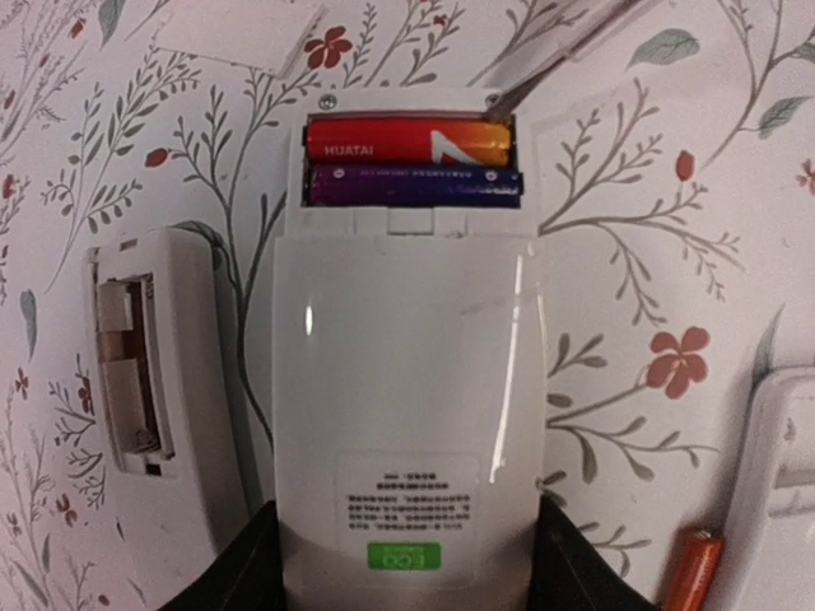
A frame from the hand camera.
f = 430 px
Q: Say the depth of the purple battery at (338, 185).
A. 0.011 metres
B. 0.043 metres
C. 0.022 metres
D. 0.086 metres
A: D.
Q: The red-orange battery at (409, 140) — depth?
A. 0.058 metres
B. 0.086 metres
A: B.
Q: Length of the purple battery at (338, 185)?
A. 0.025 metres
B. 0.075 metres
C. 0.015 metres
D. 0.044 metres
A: D.
